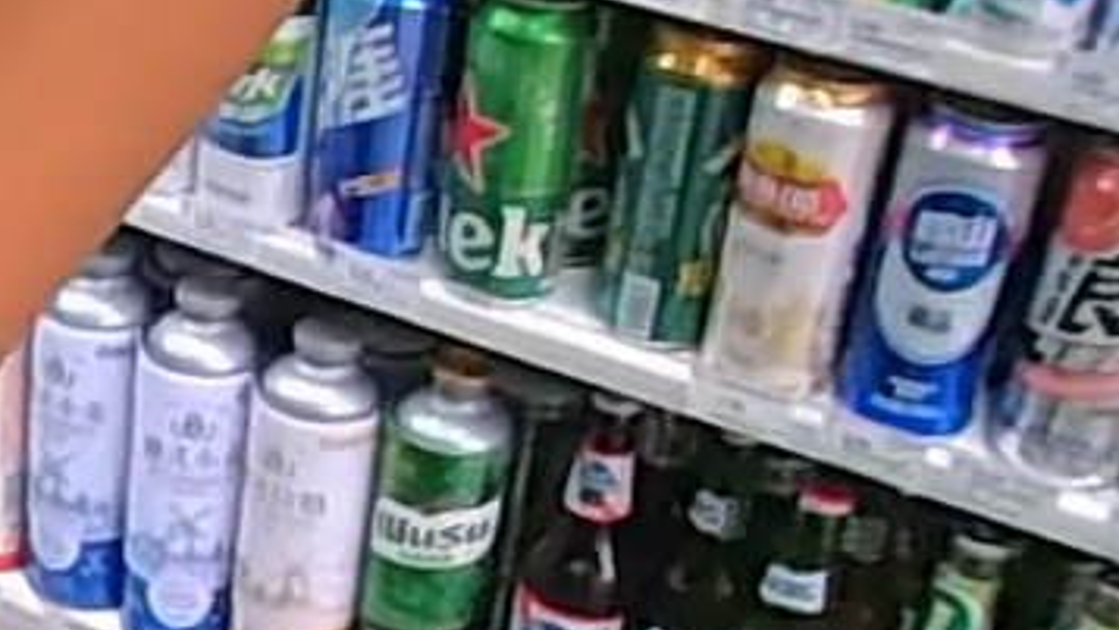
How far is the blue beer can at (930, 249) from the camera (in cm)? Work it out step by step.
Edge pixels: (987, 106), (895, 428)
Physical span ~ 15.5 cm
Span in the image = sqrt((987 - 895)**2 + (428 - 106)**2) = 335 px
Focal length ~ 1890 px
Depth = focal length * physical span / span in the image = 1890 * 15.5 / 335 = 87.4 cm
